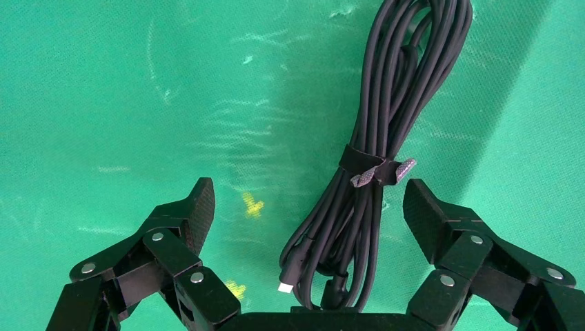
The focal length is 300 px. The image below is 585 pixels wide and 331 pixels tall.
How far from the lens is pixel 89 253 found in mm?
190

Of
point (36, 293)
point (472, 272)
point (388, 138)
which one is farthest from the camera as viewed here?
point (36, 293)

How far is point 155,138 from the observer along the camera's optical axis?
16.7 cm

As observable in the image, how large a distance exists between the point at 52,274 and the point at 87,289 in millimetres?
155

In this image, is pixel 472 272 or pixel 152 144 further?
pixel 152 144

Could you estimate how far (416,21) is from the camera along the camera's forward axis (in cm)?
14.2

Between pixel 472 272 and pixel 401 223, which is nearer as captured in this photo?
pixel 472 272

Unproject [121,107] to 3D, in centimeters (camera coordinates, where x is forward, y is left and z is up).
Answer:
(16.3, 9.4, 3.4)

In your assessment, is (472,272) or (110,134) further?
(110,134)

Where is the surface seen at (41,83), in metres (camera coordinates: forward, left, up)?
(0.162, 0.137, 0.047)

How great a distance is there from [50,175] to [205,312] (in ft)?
0.53

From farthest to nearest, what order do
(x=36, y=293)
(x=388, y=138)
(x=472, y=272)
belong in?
(x=36, y=293)
(x=388, y=138)
(x=472, y=272)

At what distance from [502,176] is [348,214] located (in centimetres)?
8.8

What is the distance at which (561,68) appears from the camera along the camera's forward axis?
146 millimetres

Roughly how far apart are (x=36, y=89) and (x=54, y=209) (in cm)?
7.2

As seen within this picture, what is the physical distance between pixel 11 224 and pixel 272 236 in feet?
0.54

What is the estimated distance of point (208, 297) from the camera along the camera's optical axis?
7.9cm

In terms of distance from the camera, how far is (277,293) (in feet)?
0.62

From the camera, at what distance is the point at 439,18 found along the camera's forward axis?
132 millimetres

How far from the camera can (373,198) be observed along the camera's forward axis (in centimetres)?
15.0

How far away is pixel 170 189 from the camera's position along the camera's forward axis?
0.17 m

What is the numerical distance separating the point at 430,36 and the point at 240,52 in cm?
9.1

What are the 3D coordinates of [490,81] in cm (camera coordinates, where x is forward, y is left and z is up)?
(14.9, -9.9, 4.4)
